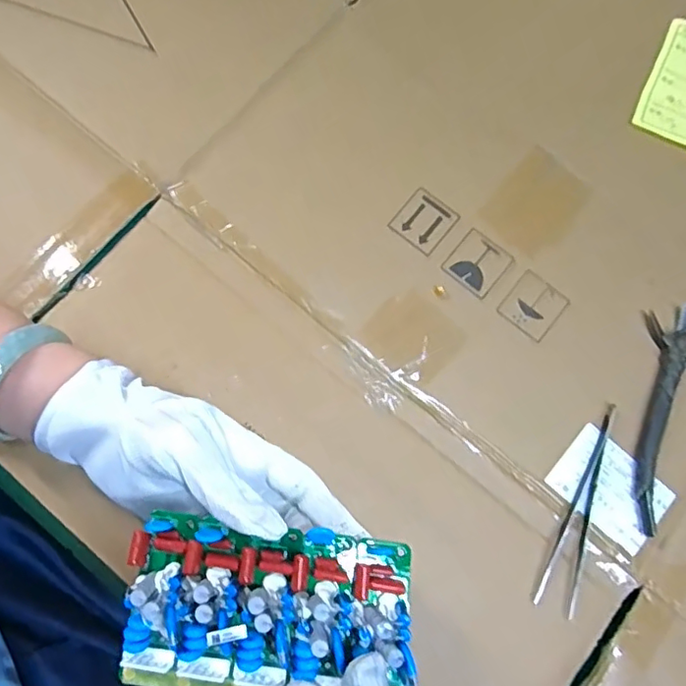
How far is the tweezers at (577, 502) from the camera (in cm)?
35.4
